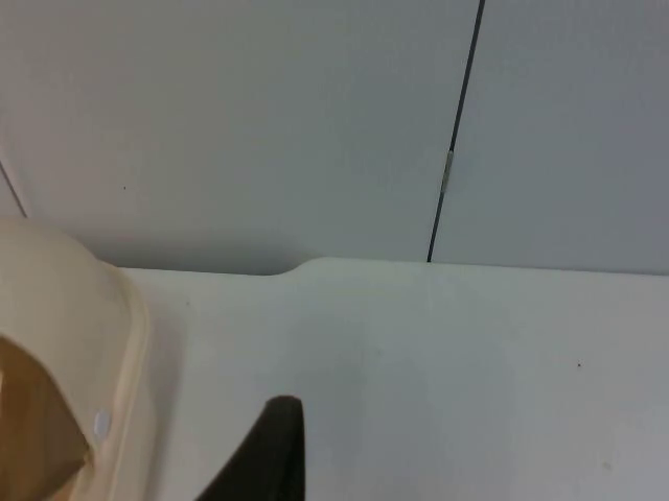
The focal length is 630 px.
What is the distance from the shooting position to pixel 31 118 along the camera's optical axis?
0.536 meters

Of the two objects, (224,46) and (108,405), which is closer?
(108,405)

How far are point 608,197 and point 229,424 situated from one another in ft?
1.257

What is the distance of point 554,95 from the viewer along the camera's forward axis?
485mm

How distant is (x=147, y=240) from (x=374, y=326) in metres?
0.249

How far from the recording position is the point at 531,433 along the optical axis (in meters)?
0.529

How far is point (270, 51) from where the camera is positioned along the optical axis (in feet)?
1.538

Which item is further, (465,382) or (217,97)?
(465,382)

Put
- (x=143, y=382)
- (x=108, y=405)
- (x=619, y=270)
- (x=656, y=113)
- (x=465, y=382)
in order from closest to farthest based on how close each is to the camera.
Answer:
1. (x=108, y=405)
2. (x=143, y=382)
3. (x=656, y=113)
4. (x=465, y=382)
5. (x=619, y=270)

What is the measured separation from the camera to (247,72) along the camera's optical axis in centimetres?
48.4

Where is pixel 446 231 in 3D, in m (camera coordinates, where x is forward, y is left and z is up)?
(0.616, -0.110, 0.036)

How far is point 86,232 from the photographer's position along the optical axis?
649 mm

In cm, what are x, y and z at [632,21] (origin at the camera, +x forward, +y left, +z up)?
(43.3, -20.2, 16.7)

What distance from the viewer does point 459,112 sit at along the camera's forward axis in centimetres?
50.2

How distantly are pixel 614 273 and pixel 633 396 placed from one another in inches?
5.62

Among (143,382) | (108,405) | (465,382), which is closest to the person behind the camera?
(108,405)

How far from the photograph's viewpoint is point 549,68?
1.529ft

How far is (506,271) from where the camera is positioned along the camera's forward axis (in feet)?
2.129

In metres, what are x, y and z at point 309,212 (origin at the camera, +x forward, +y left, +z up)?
(0.606, 0.022, 0.054)

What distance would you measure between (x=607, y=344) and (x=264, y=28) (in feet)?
1.339

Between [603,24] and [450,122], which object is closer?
[603,24]

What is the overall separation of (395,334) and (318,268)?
0.110 meters

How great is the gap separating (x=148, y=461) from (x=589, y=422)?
359mm
